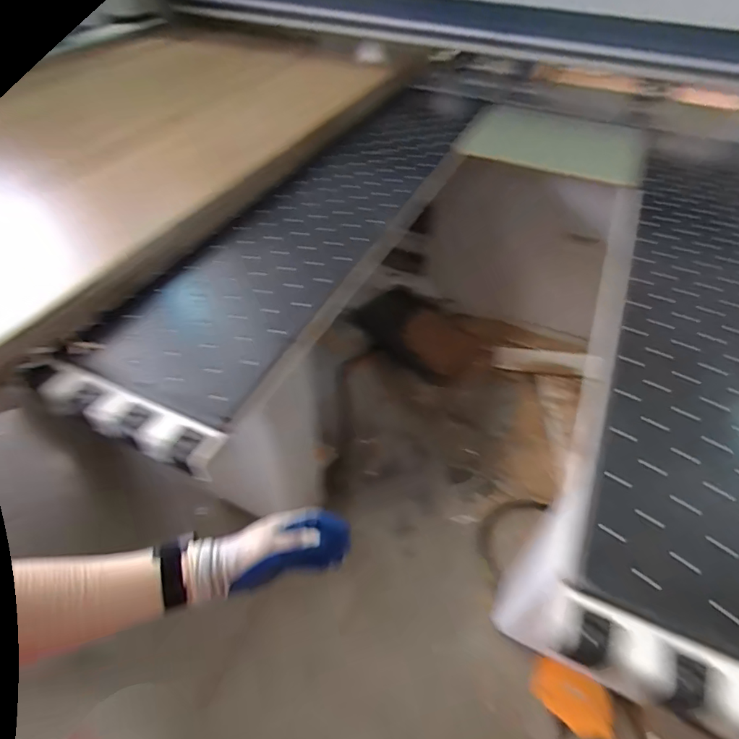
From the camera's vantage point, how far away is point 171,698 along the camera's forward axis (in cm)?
162.2

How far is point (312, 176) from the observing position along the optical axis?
1.436 meters

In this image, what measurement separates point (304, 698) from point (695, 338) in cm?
168.0

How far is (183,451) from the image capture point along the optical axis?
0.778 metres

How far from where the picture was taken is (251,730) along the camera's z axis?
159.5 centimetres

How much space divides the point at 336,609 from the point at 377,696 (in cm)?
31.2

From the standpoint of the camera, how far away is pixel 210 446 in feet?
2.547

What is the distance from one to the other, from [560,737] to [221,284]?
4.920 feet

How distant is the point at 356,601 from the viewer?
175.4cm

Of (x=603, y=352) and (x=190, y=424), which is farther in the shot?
(x=603, y=352)

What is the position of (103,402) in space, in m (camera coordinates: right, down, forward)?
(-0.477, 0.059, 0.827)

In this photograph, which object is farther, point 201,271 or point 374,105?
point 374,105

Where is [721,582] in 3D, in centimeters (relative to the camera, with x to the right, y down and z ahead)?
(49.2, 29.8, 64.7)

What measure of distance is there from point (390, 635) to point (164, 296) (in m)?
1.423

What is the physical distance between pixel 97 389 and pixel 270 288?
1.348ft

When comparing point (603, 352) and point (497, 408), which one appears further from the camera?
point (497, 408)

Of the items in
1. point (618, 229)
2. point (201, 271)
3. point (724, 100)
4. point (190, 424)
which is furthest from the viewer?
point (724, 100)

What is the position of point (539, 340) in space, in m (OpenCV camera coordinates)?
(0.867, -0.150, 2.361)

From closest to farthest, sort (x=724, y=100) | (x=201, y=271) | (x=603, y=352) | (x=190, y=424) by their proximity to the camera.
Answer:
1. (x=190, y=424)
2. (x=603, y=352)
3. (x=201, y=271)
4. (x=724, y=100)

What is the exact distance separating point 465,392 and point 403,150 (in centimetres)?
109.9

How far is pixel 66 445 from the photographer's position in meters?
1.785

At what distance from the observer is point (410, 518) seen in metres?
1.786

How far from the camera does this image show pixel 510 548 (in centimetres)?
165.4
